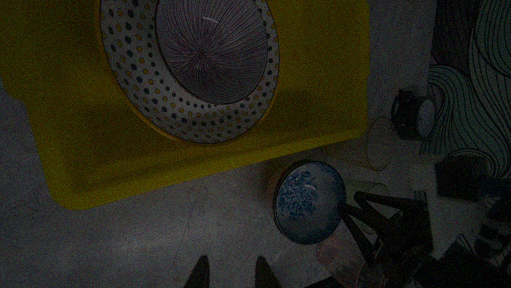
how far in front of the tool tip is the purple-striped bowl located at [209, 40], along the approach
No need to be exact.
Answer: 8 inches
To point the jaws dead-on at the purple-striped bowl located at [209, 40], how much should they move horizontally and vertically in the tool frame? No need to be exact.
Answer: 1 inch to the left, 4 inches up
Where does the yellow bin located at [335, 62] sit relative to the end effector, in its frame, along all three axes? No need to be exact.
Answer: 6 inches to the right, 3 inches up, 10 inches forward
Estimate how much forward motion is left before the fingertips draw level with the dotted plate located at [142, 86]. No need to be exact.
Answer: 6 inches
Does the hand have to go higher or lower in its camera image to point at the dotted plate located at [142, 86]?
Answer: Up
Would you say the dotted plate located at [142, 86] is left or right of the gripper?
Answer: Left
